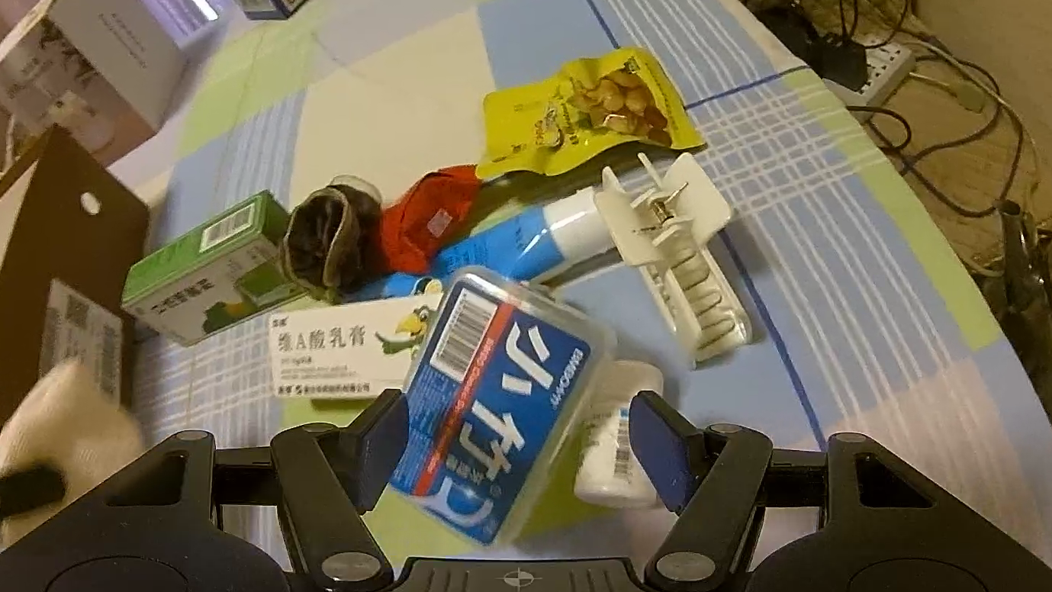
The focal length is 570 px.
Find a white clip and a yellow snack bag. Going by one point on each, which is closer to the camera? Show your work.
White clip: pixel (661, 231), depth ≈ 19.2 cm
Yellow snack bag: pixel (596, 104), depth ≈ 26.4 cm
Compare the depths: 19.2 < 26.4
Closer: white clip
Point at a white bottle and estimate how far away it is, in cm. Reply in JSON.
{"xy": [614, 479], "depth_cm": 16.5}
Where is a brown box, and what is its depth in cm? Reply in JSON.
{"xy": [50, 249], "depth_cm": 26.7}
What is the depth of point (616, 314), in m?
0.225
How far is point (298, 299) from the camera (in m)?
0.289
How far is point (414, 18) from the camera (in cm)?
39.8
